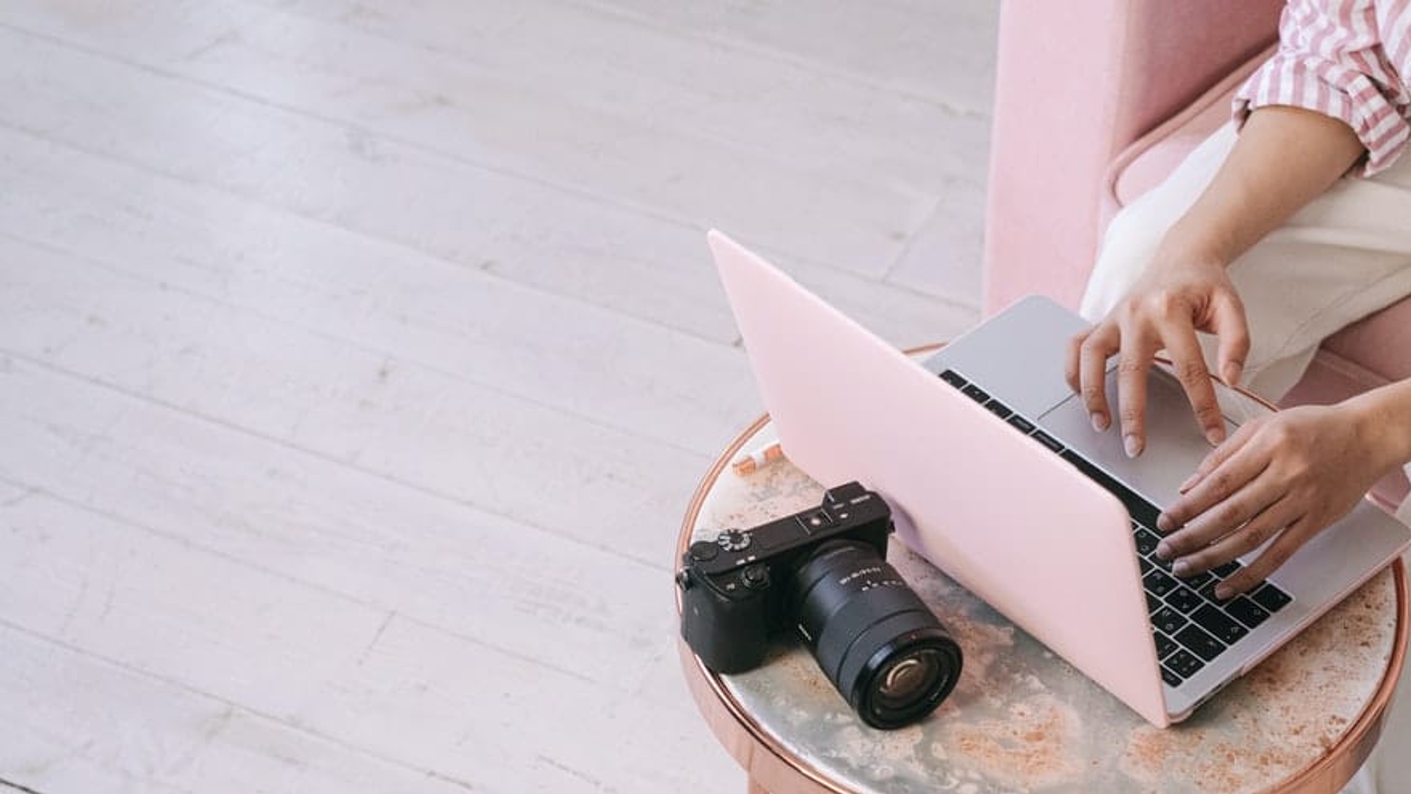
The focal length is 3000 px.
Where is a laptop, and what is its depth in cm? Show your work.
Pixel: (1036, 490)
Edges: (709, 243), (1288, 637)
Size in the image = √((1288 - 709)² + (637 - 243)²) = 700 px
Physical size ≈ 33.6 cm
Distance from the camera = focal length · physical size / size in the image = 3000 · 33.6 / 700 = 144.0 cm
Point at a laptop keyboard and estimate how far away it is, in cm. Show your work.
Pixel: (1166, 592)
Edges: (951, 371), (1232, 645)
Size in the image = √((1232 - 951)² + (645 - 371)²) = 392 px
Physical size ≈ 19.2 cm
Distance from the camera = focal length · physical size / size in the image = 3000 · 19.2 / 392 = 146.9 cm
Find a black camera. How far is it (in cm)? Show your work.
Pixel: (821, 607)
Edges: (690, 546), (958, 668)
Size in the image = √((958 - 690)² + (668 - 546)²) = 294 px
Physical size ≈ 14.0 cm
Distance from the camera = focal length · physical size / size in the image = 3000 · 14.0 / 294 = 142.9 cm
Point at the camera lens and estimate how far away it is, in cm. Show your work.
Pixel: (874, 636)
Edges: (815, 554), (929, 714)
Size in the image = √((929 - 815)² + (714 - 554)²) = 196 px
Physical size ≈ 9.3 cm
Distance from the camera = focal length · physical size / size in the image = 3000 · 9.3 / 196 = 142.3 cm
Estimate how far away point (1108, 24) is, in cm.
183.0
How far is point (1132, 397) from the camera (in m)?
1.546
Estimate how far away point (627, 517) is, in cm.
210.2
